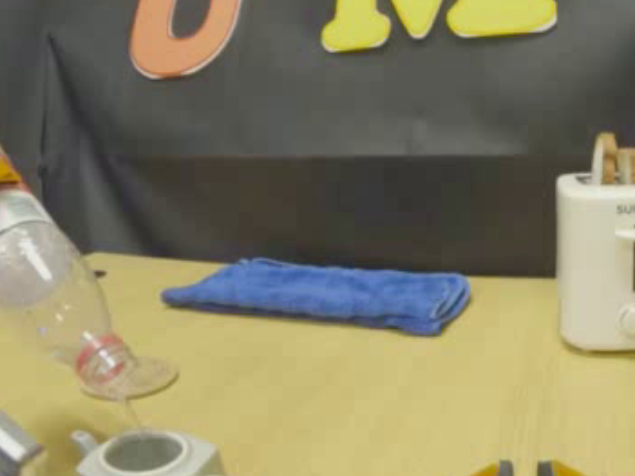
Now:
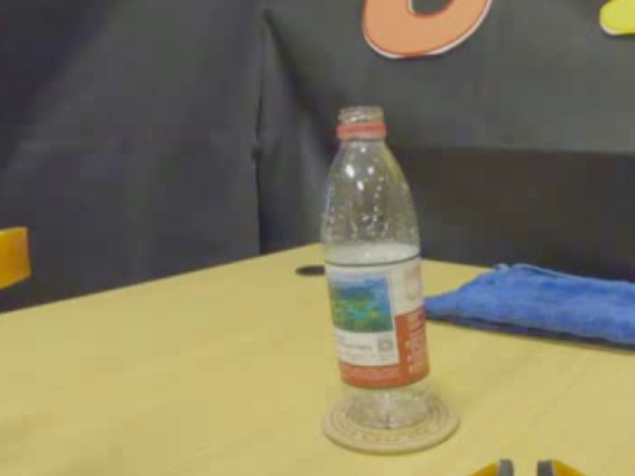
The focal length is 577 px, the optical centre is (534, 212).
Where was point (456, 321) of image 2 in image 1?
[193, 306]
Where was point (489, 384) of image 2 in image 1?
[209, 357]
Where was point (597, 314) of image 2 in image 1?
[303, 294]
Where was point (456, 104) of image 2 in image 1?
[204, 118]
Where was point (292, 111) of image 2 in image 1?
[72, 129]
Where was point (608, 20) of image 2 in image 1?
[328, 39]
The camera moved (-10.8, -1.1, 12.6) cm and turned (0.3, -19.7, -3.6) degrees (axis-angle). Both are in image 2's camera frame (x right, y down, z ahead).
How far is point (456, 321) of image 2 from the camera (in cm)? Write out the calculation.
In image 1: (193, 306)
Lens distortion: too large to triangulate
Depth by eye ≈ 58.7 cm
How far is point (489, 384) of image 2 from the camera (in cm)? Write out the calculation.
In image 1: (209, 357)
Lens distortion: too large to triangulate
Depth by eye ≈ 43.7 cm
